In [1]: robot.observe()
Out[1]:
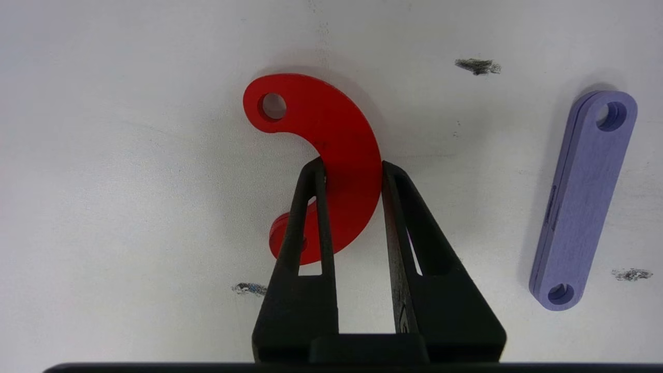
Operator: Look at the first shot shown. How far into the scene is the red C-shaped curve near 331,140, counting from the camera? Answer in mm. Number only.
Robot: 111
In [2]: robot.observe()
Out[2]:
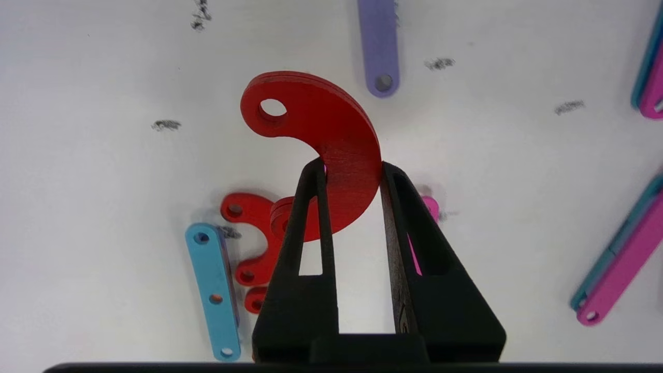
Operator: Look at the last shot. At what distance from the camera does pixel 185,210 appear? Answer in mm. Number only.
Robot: 216
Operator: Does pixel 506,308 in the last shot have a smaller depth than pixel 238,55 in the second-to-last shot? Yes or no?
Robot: no
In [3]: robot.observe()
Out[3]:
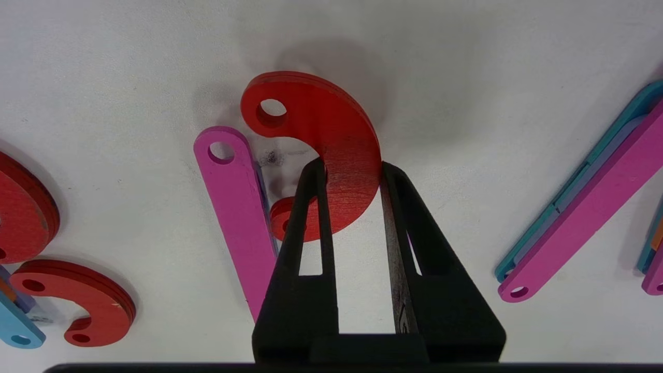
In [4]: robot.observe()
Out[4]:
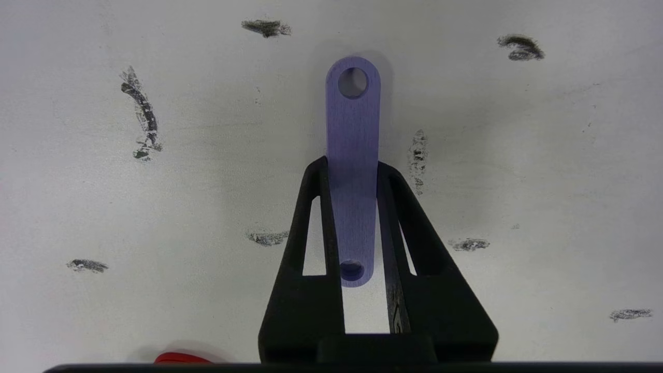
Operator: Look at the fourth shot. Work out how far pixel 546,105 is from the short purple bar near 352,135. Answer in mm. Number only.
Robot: 74
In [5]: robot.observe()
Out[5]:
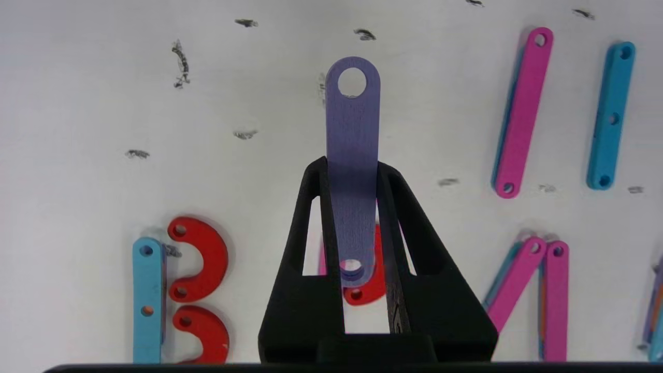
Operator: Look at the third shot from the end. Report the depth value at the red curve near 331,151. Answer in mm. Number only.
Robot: 117
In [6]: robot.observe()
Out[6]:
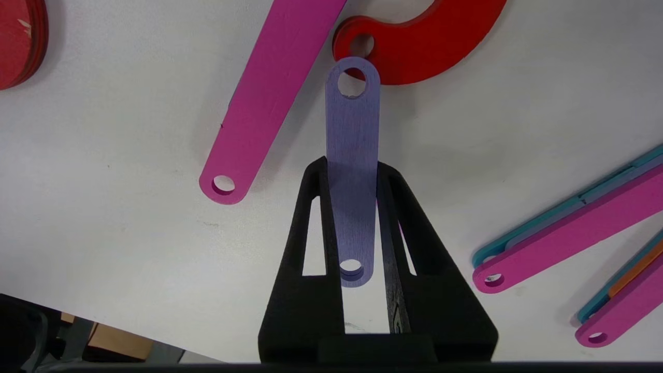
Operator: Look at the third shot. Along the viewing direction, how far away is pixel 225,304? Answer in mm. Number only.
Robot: 193
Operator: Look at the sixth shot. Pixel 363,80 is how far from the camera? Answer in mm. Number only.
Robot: 122
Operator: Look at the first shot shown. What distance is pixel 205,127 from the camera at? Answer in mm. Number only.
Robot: 125
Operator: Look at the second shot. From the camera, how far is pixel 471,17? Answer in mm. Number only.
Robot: 181
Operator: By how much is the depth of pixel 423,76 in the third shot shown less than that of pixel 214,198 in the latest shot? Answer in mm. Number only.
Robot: 22
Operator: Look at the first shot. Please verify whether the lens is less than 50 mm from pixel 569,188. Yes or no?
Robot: no
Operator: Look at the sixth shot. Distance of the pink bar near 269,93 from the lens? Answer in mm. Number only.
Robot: 118
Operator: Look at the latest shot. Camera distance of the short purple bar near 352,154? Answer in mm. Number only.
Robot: 115
